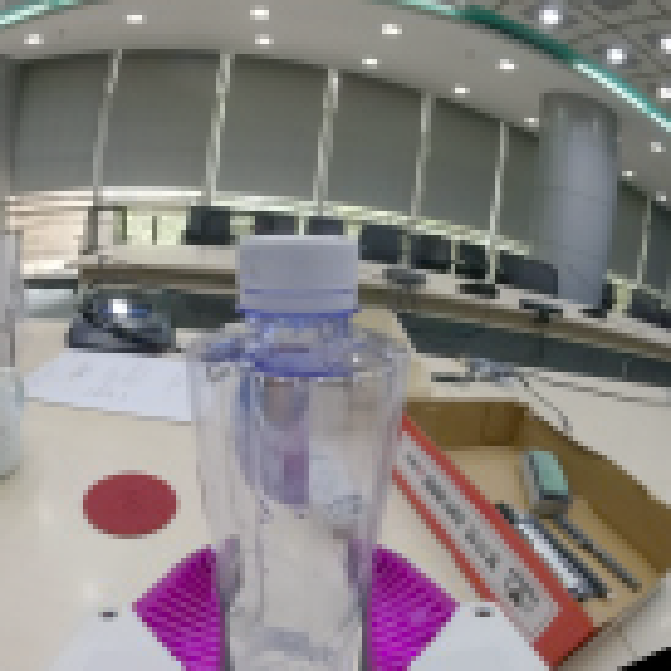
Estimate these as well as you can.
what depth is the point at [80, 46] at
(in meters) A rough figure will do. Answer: 3.47 m.
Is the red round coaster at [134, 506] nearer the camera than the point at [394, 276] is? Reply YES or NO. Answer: YES.
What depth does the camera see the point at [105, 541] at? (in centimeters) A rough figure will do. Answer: 28 cm.
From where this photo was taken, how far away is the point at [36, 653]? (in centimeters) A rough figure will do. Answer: 16 cm.
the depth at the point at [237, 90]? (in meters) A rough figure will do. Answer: 4.59 m.
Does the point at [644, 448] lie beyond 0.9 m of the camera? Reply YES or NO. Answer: NO.
